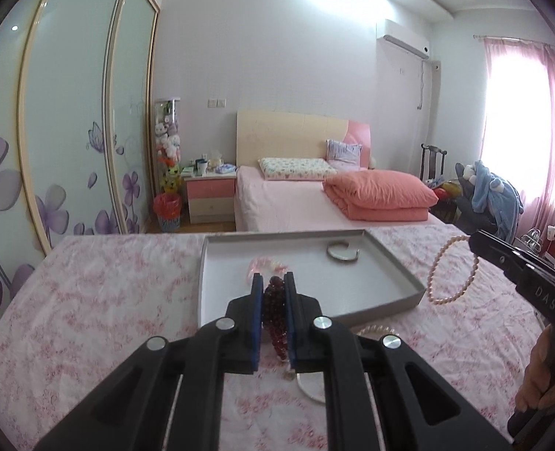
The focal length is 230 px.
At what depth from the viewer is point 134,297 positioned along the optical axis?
276mm

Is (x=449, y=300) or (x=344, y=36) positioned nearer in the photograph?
(x=449, y=300)

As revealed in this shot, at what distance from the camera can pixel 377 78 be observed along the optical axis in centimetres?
205.9

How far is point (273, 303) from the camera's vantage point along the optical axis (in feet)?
0.354

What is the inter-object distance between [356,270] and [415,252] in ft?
0.602

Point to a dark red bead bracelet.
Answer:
[276,316]

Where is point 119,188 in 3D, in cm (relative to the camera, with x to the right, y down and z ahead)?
(-111.6, -26.3, 130.0)

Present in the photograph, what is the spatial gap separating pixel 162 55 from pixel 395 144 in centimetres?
287.2

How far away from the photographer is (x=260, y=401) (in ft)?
0.572

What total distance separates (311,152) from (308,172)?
1.591 feet

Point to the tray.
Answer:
(392,266)

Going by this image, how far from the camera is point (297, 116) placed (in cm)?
206.8

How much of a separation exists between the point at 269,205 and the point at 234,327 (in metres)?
1.335

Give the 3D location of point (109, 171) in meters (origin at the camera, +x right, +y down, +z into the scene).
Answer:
(-1.103, -0.359, 1.158)

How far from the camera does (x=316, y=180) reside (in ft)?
6.256

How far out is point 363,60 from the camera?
1932 millimetres

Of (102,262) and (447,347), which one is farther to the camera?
(102,262)

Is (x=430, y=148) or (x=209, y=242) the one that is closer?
(x=209, y=242)

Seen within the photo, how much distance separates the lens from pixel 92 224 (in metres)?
0.974
